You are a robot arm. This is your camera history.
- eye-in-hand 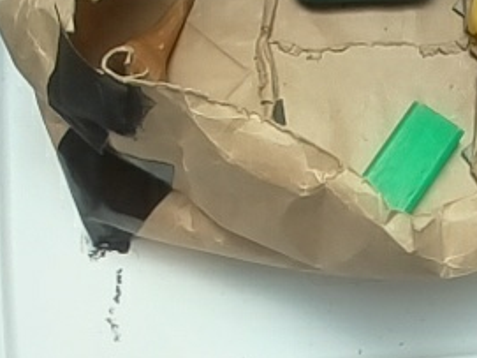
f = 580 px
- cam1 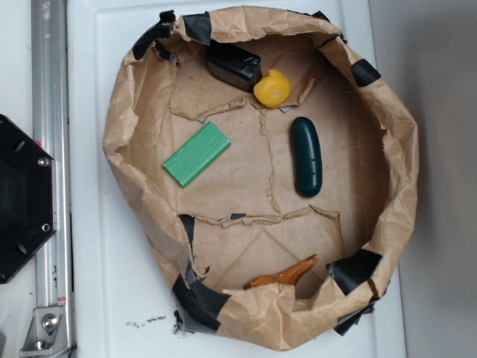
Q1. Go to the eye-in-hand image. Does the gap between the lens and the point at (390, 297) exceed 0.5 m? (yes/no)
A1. no

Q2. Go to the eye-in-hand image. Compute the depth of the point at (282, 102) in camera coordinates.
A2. roughly 0.311 m

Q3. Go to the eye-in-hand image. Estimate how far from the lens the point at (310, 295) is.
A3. roughly 0.295 m

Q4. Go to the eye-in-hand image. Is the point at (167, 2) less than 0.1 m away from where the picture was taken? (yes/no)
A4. no

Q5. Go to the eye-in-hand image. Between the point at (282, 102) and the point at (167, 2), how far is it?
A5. roughly 0.085 m

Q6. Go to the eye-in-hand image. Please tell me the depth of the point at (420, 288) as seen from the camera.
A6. roughly 0.289 m

